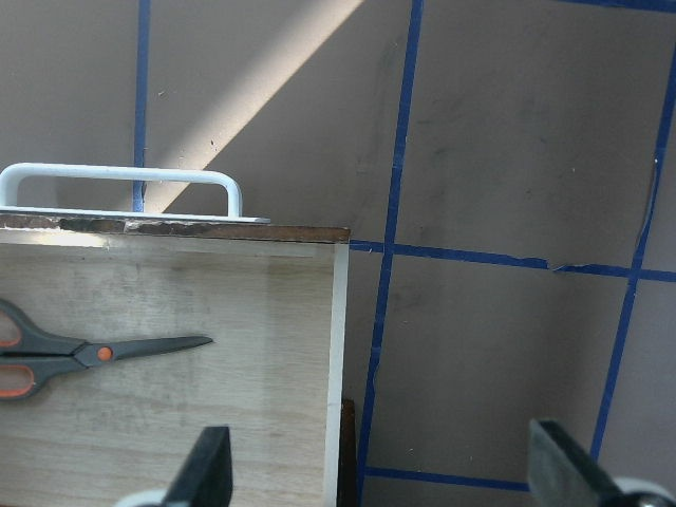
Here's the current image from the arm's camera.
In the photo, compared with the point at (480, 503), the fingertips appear higher.
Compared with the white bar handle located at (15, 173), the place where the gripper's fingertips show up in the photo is lower.
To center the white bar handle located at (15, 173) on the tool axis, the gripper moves 0.231 m left and 0.095 m up.
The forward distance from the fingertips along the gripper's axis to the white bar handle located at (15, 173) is 0.175 m.
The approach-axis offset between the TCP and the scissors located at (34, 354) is 0.198 m.
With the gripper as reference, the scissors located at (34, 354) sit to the left.
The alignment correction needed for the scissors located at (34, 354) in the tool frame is 0.241 m left and 0.037 m down.
